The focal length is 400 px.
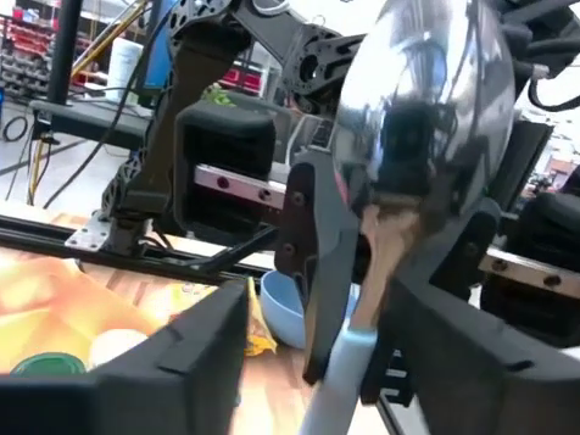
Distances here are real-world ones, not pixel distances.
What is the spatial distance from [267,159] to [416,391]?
4.60 inches

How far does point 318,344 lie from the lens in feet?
0.347

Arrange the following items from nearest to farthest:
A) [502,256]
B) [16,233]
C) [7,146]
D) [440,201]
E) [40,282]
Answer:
[440,201] → [502,256] → [40,282] → [16,233] → [7,146]

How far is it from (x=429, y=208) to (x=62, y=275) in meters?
0.489

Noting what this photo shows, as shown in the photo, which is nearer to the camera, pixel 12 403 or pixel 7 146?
pixel 12 403

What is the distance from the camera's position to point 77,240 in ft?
2.015

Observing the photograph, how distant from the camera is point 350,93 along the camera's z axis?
0.100 m

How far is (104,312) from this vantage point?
434 mm

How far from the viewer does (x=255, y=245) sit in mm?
658

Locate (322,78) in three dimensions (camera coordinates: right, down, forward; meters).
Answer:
(0.021, -0.090, 0.257)

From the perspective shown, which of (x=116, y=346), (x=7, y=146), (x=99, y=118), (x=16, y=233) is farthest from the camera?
(x=7, y=146)

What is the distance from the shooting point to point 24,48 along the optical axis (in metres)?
4.570

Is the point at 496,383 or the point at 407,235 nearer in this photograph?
the point at 496,383

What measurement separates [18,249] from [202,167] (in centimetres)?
55.2

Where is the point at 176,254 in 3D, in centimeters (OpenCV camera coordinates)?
(-19.8, 6.4, 68.4)

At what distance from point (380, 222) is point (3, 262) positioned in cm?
61.4

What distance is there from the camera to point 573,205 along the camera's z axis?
0.146m

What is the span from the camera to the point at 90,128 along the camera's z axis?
3.301ft

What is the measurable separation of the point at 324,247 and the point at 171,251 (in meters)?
0.598

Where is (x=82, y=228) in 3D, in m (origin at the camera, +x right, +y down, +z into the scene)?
(-0.348, 0.018, 0.654)

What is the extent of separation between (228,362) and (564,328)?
0.498ft

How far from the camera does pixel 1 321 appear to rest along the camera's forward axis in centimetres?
43.3

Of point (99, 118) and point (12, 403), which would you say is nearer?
point (12, 403)
